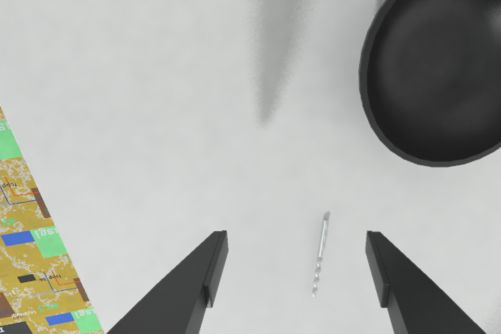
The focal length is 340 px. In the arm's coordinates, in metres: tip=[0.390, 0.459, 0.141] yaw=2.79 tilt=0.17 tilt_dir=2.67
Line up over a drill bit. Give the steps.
Drill bit: at (320, 254)
Spot straight below the gripper: (285, 193)
Gap right in the picture ≈ 0.020 m
Gap up in the picture ≈ -0.044 m
Picture right, in the arm's axes = (cos(yaw), sin(yaw)) = (cos(2.79), sin(2.79)) = (-0.939, 0.344)
Picture up, in the arm's axes = (-sin(yaw), cos(yaw)) = (-0.344, -0.939)
Move = gap right × picture right + gap up × picture up = 0.020 × (-0.939, 0.344) + (-0.044) × (-0.344, -0.939) = (-0.004, 0.048) m
Target = tip + move = (0.390, 0.459) + (-0.004, 0.048) = (0.386, 0.507) m
Length of the move = √((-0.004)² + 0.048²) = 0.048 m
Lined up before the move (within 0.02 m)? 0.048 ≥ 0.02, so no
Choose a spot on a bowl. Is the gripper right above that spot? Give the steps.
Bowl: at (462, 55)
Spot straight below the gripper: (285, 193)
Gap right in the picture ≈ 0.092 m
Gap up in the picture ≈ 0.074 m
Picture right, in the arm's axes = (cos(yaw), sin(yaw)) = (cos(2.79), sin(2.79)) = (-0.939, 0.344)
Picture up, in the arm's axes = (-sin(yaw), cos(yaw)) = (-0.344, -0.939)
Move = gap right × picture right + gap up × picture up = 0.092 × (-0.939, 0.344) + 0.074 × (-0.344, -0.939) = (-0.112, -0.038) m
Target = tip + move = (0.390, 0.459) + (-0.112, -0.038) = (0.278, 0.421) m
Length of the move = √((-0.112)² + (-0.038)²) = 0.118 m
Lined up (within 0.02 m)? 0.118 ≥ 0.02, so no
